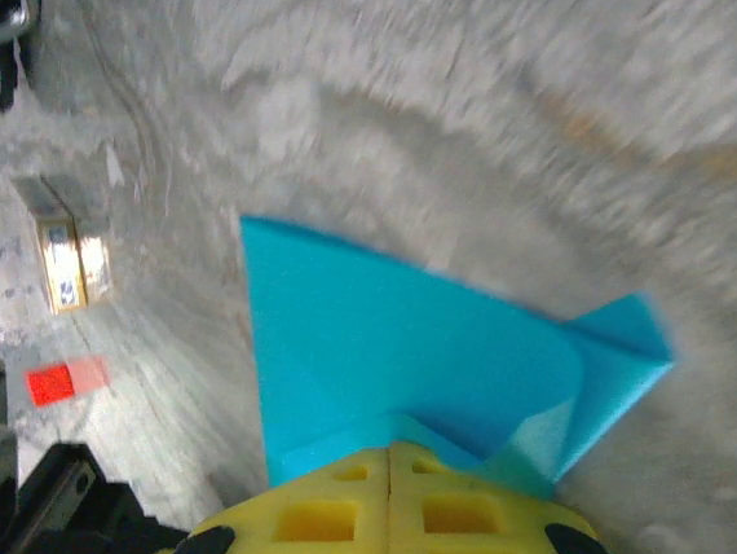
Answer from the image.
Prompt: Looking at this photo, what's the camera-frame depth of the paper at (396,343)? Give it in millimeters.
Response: Approximately 89 millimeters

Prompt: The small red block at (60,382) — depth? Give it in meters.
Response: Approximately 0.452 meters

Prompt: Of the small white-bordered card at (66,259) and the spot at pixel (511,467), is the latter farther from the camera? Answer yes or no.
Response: No

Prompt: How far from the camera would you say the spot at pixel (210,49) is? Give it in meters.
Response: Approximately 0.120 meters

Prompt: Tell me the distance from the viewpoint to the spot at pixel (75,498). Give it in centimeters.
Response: Approximately 16.3 centimeters

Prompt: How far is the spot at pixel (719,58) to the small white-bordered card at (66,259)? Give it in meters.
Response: Approximately 0.322 meters

